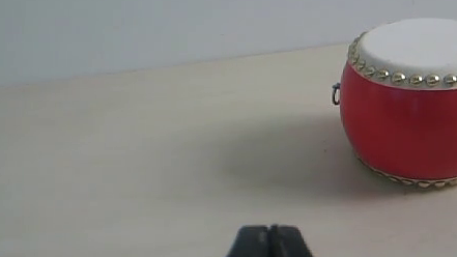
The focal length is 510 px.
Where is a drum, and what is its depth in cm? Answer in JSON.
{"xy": [423, 93], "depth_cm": 36.6}
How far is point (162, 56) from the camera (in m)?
0.68
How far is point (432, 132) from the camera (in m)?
0.38
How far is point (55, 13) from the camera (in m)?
0.64
